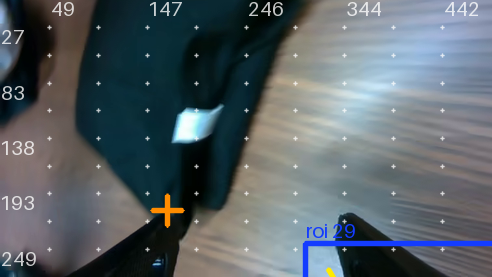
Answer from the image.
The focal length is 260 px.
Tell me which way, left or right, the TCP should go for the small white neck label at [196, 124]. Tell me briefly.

To grasp the small white neck label at [196, 124], the jaws have to slide left.

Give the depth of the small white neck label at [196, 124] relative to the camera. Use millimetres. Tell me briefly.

The range from the camera to the small white neck label at [196, 124] is 222 mm.

